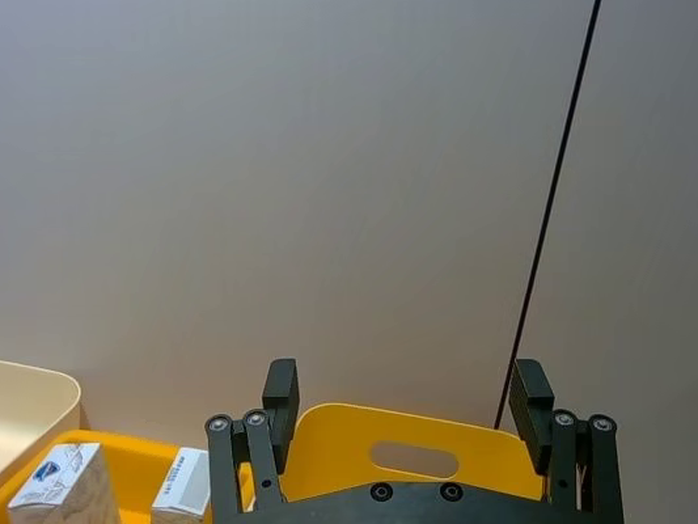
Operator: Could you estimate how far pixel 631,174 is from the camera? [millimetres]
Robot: About 374 millimetres.
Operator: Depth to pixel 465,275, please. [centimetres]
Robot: The depth is 42.2 centimetres.
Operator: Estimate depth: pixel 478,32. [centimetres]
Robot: It's 36.3 centimetres away.
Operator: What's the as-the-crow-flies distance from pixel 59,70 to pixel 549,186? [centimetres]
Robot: roughly 40.0 centimetres
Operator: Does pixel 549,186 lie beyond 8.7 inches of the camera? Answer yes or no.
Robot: Yes
